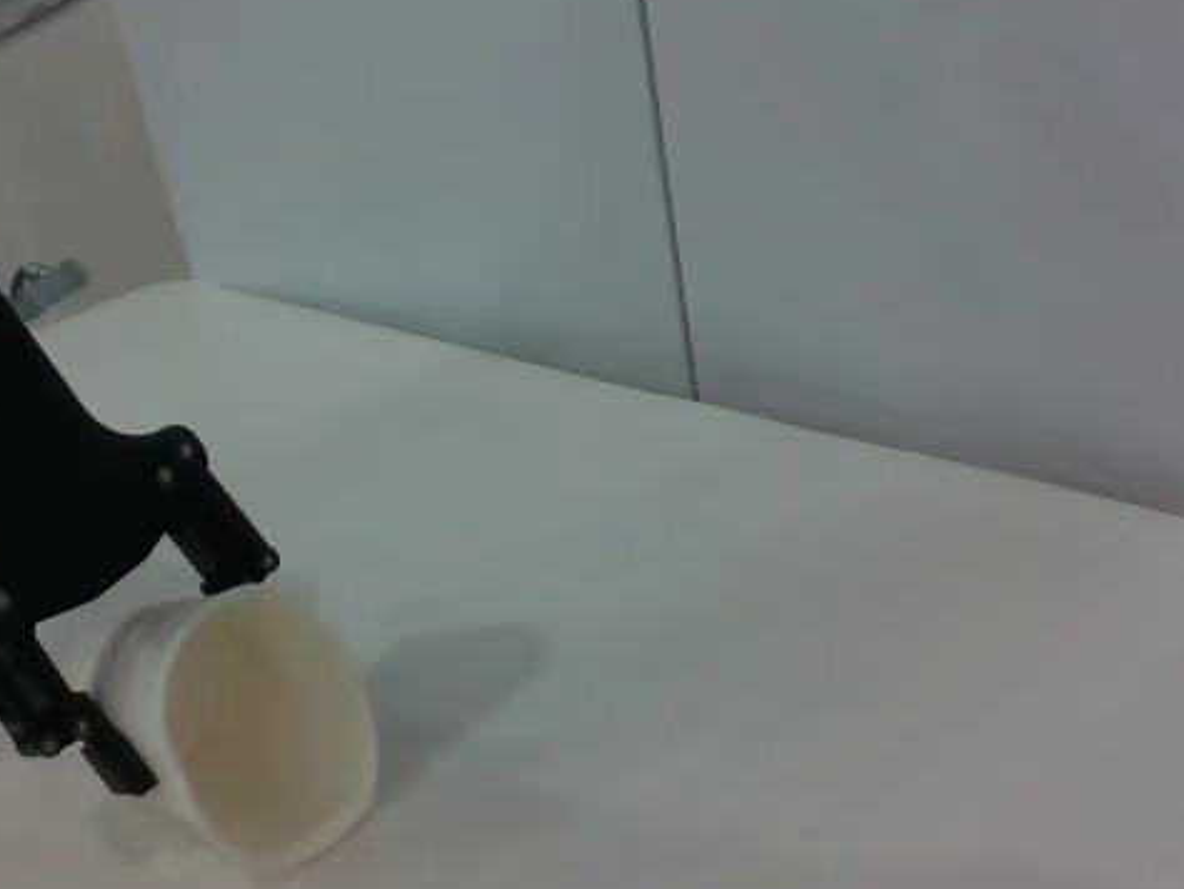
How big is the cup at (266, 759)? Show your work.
Real size ~ 8.2 cm
Endpoints: (182, 601), (317, 854)
Size in the image = sqrt((317 - 182)**2 + (854 - 601)**2) = 287 px
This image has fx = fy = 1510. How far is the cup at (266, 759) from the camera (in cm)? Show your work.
Distance = focal length * real size / size in the image = 1510 * 8.2 / 287 = 43.1 cm
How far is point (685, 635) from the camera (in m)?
0.488
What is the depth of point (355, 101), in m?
0.741
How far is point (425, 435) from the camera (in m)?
0.669
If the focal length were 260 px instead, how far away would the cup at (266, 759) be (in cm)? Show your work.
Distance = focal length * real size / size in the image = 260 * 8.2 / 287 = 7.4 cm
